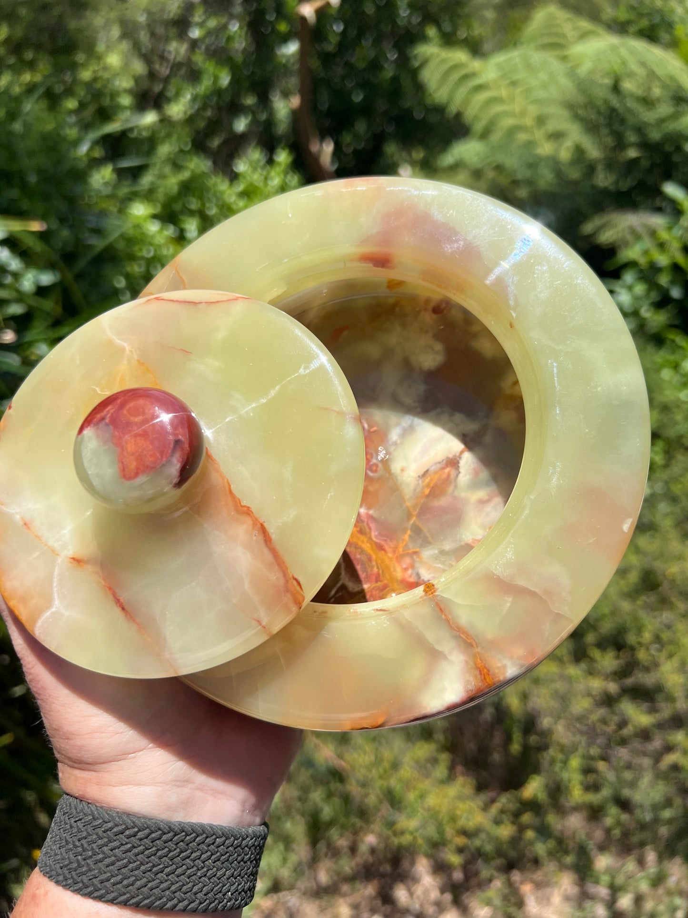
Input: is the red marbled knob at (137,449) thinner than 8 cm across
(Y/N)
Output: Y
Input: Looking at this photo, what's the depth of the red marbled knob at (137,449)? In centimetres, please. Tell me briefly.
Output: 26.6 cm.
